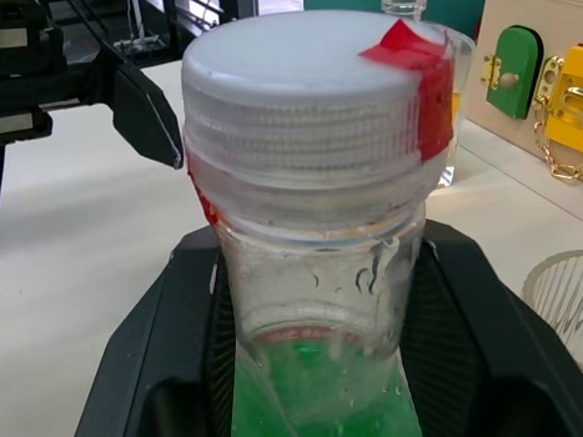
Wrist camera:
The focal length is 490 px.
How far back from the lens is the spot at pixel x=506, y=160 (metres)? about 0.421m
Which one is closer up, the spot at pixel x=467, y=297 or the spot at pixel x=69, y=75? the spot at pixel x=467, y=297
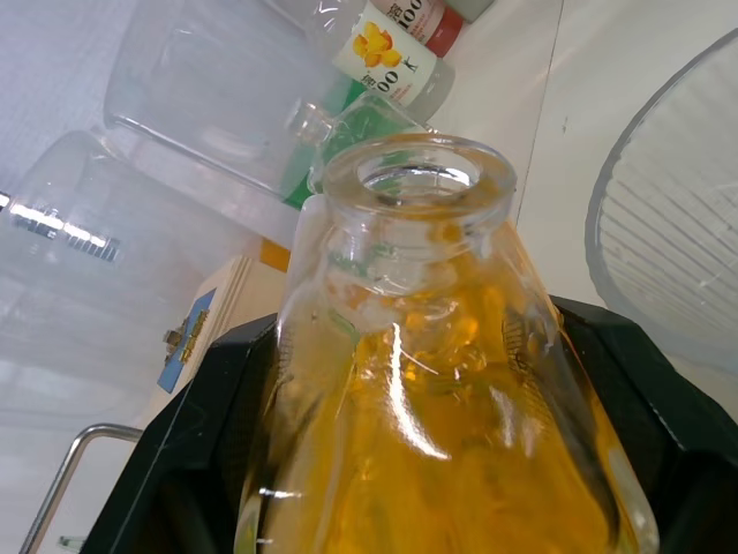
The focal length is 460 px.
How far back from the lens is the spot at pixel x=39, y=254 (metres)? about 0.321m
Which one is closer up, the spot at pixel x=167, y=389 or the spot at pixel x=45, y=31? the spot at pixel x=167, y=389
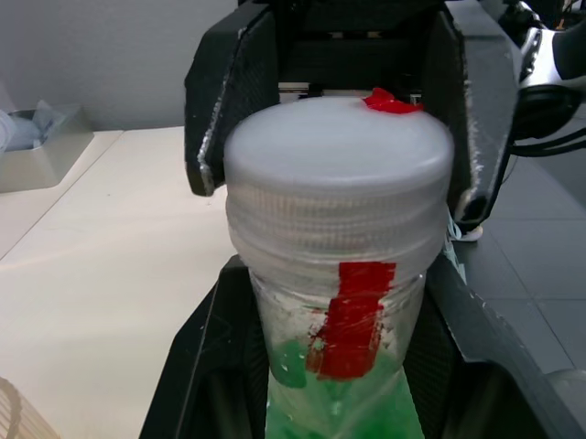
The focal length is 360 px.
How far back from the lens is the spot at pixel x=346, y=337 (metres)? about 0.059m
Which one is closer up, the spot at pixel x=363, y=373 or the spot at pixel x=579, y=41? the spot at pixel x=363, y=373
